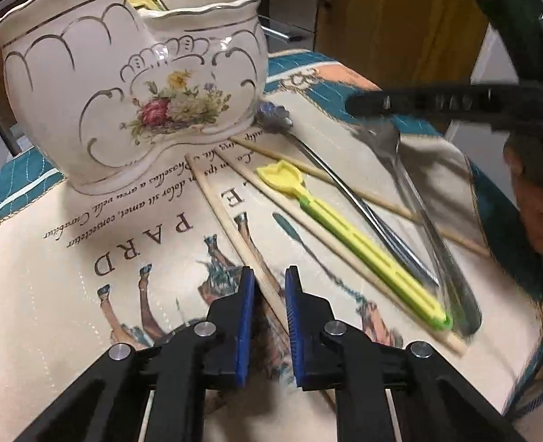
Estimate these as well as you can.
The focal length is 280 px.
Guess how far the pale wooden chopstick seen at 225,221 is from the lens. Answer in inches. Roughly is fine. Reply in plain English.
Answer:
I'd estimate 6 in.
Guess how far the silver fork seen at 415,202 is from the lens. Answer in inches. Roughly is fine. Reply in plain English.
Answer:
I'd estimate 6 in.
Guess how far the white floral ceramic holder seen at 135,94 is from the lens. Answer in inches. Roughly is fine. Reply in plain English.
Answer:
I'd estimate 5 in.
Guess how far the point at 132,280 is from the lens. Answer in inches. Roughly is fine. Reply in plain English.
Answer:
I'd estimate 5 in.
